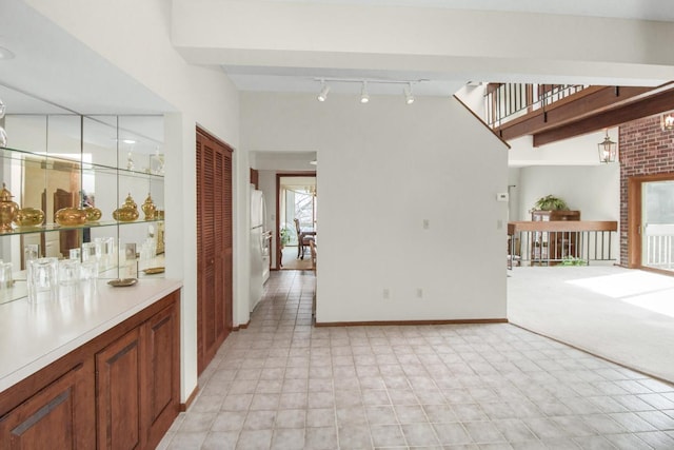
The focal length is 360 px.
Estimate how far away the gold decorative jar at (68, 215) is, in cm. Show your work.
Endpoints: (54, 217), (86, 216)
Real size ≈ 16.9 cm
Apparent size = √((86 - 54)² + (217 - 216)²) = 32 px
Distance = focal length · real size / apparent size = 360 · 16.9 / 32 = 190.1 cm
